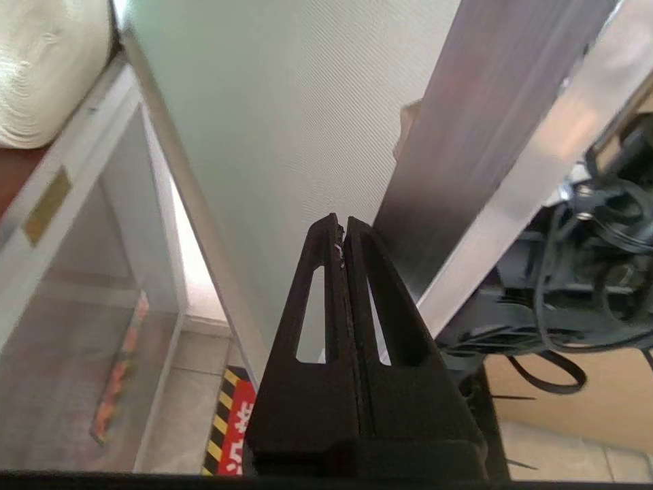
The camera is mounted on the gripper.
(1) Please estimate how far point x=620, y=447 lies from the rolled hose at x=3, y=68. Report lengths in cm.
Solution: 189.0 cm
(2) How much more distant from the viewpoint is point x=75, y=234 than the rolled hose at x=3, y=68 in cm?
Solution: 9.9 cm
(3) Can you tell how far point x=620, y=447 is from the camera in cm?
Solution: 150.3 cm
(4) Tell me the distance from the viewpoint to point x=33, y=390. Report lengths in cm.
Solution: 45.7 cm
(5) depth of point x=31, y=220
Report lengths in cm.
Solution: 41.7 cm
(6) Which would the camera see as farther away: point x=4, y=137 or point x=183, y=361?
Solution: point x=183, y=361
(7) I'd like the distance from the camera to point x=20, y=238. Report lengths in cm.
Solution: 40.1 cm
